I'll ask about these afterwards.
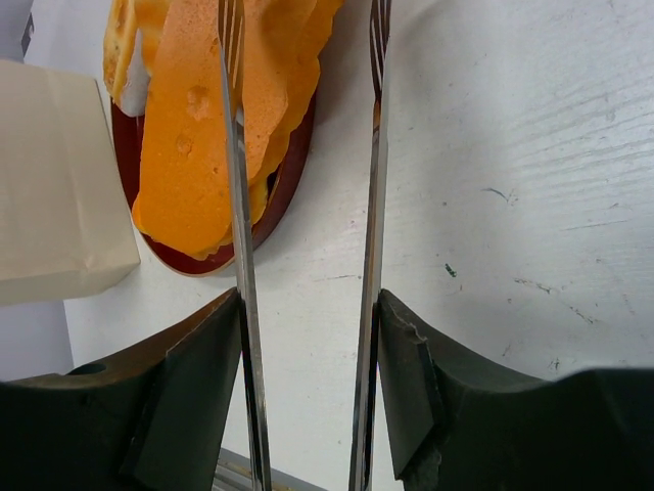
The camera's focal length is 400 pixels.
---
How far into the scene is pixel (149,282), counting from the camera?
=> 477 millimeters
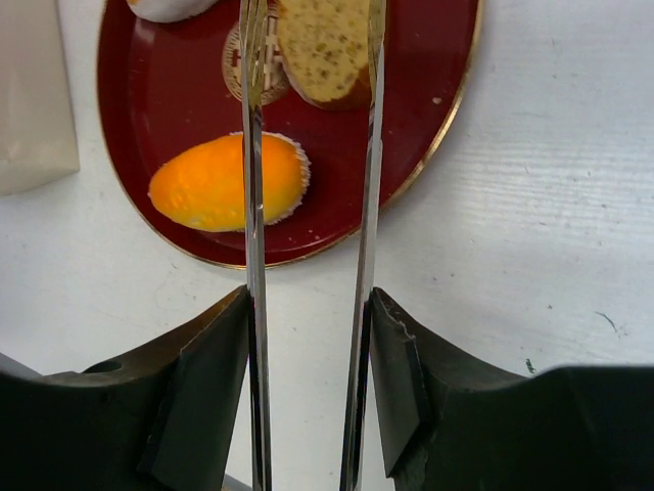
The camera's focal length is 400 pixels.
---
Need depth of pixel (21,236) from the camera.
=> 434 millimeters
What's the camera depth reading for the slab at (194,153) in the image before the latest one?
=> 229 millimeters
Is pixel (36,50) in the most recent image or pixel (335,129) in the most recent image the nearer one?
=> pixel (335,129) in the most recent image
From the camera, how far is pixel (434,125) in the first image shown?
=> 204 millimeters
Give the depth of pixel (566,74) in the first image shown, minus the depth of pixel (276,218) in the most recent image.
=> -84 millimeters
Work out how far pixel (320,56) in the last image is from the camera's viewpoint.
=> 236 millimeters
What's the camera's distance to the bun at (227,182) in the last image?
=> 235 millimeters
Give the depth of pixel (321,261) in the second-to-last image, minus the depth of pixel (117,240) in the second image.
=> -93 millimeters
